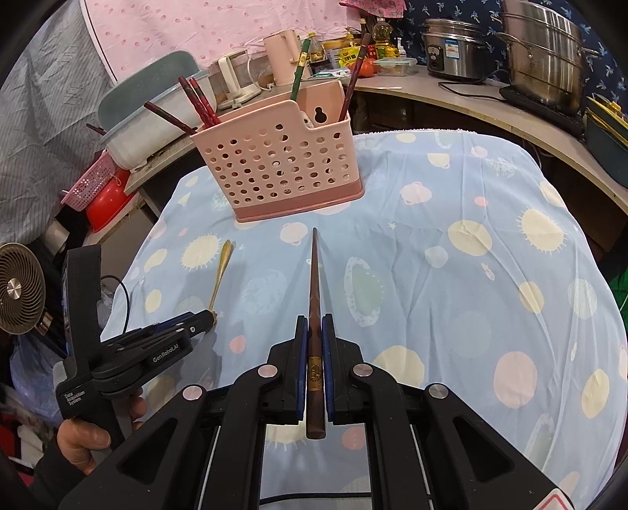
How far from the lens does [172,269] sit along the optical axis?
0.310 m

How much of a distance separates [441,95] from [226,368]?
0.744m

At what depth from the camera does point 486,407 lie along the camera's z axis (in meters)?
0.126

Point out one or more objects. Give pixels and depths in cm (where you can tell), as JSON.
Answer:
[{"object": "basket", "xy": [283, 165], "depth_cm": 26.4}, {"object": "rice cooker", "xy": [459, 47]}, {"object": "spoon", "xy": [220, 270], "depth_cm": 28.5}, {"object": "small fan", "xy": [19, 290]}, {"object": "dark brown chopstick", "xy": [314, 283]}]

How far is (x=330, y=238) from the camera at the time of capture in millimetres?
271

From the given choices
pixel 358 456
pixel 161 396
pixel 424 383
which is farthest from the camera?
pixel 161 396

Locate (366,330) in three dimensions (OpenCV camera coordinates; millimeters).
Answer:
(43, 56, 197)

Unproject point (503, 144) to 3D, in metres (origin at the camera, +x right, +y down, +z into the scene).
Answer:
(0.318, -0.202, 0.282)

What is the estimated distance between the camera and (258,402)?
0.061 meters

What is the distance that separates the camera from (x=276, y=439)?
15.4 centimetres

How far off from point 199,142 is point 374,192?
22.9 centimetres

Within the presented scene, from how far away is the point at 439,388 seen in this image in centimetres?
6.2

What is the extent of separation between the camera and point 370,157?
1.110 ft

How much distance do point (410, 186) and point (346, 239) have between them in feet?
0.400

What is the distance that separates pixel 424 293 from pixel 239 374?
0.182 metres

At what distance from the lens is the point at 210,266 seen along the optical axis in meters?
0.294

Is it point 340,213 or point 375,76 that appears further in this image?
point 375,76
